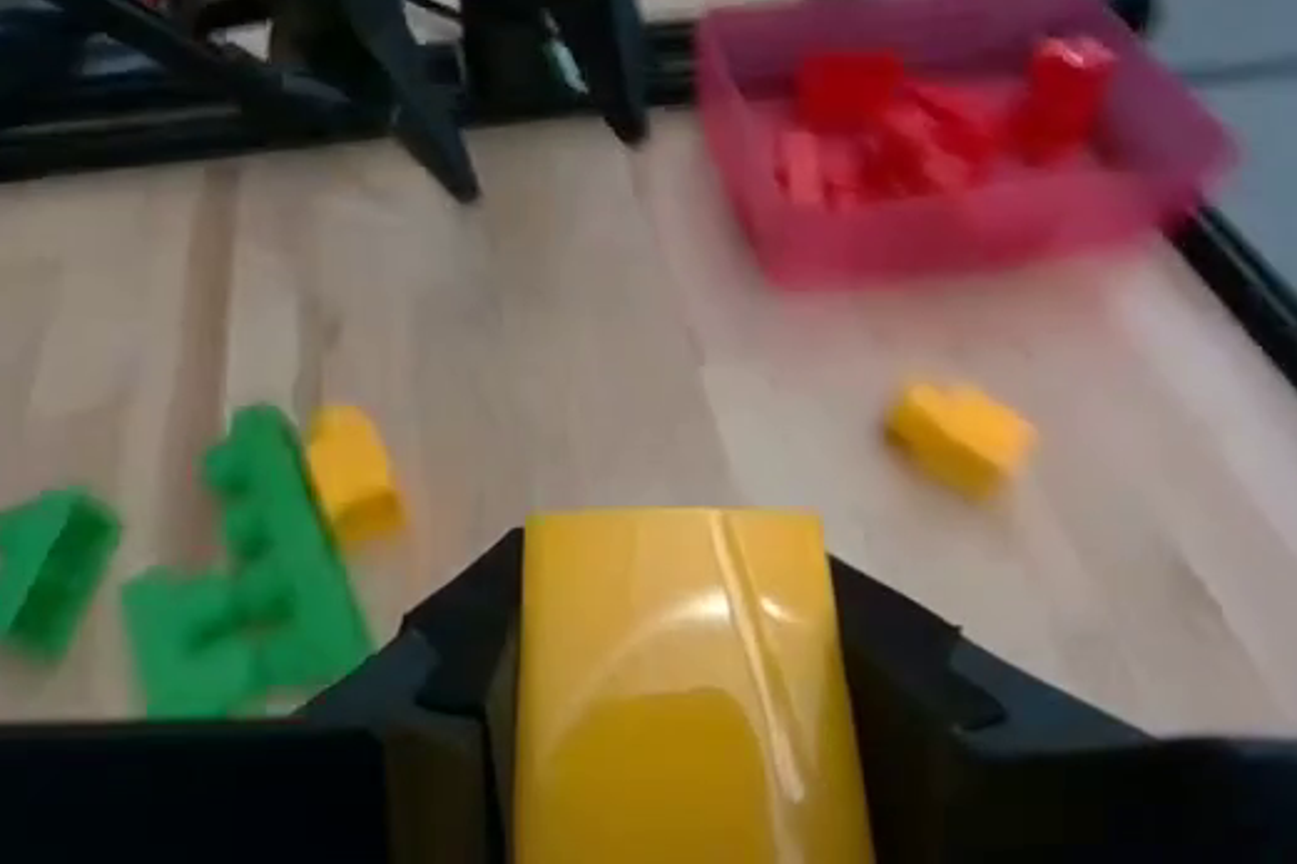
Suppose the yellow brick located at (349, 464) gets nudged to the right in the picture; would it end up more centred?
Yes

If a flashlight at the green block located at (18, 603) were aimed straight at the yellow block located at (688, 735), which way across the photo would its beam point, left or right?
Right

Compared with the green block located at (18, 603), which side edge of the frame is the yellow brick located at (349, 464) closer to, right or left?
Right

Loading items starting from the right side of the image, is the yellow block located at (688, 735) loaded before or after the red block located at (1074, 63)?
After

